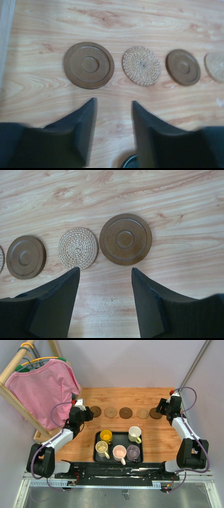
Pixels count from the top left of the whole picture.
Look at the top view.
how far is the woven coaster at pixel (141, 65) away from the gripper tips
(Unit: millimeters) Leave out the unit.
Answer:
212
